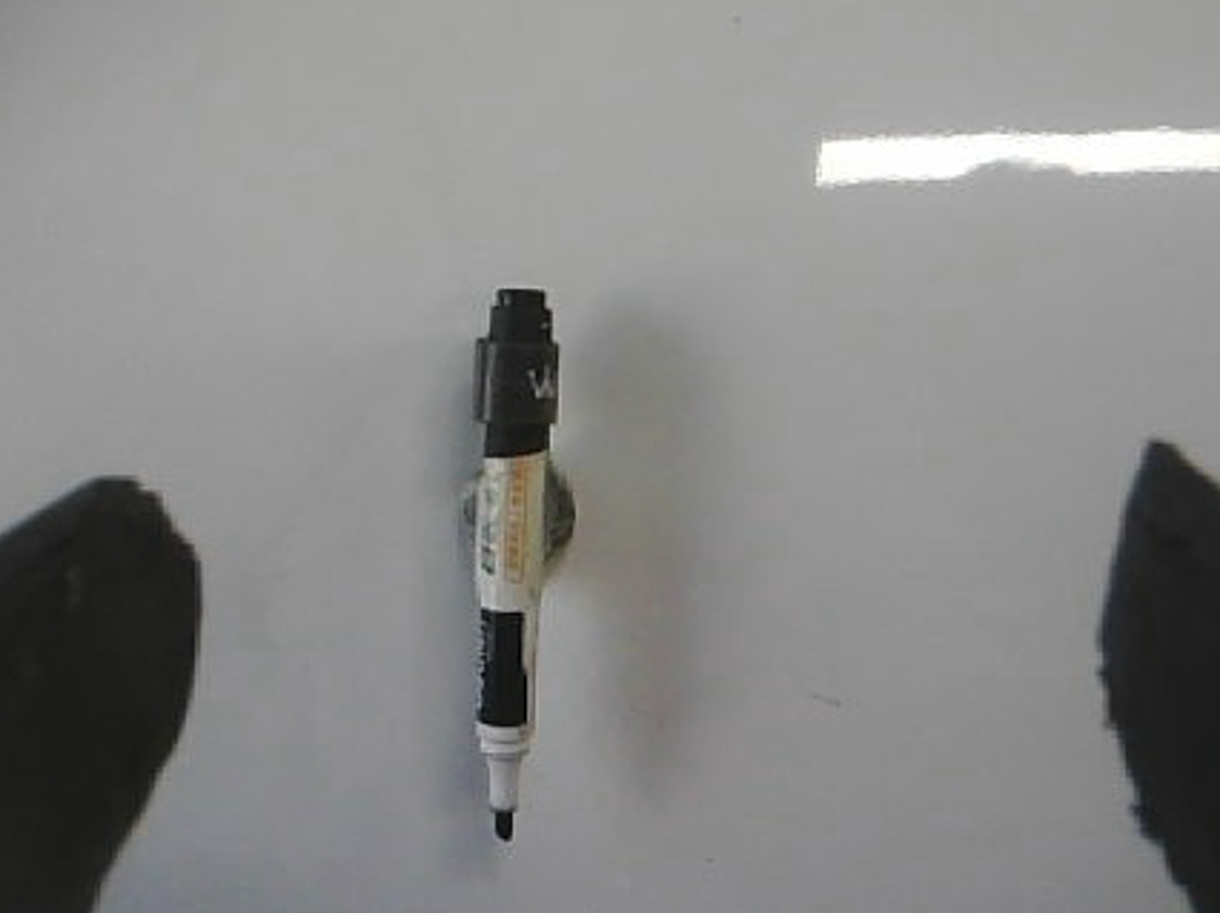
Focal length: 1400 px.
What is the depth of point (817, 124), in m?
0.38
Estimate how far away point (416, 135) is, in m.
0.38
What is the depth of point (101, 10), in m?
0.39
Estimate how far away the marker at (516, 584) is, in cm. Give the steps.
True size ≈ 13.2 cm
Edges: (516, 290), (516, 808)
Size in the image = 808 - 290 = 518 px
Distance = focal length × true size / size in the image = 1400 × 13.2 / 518 = 35.7 cm
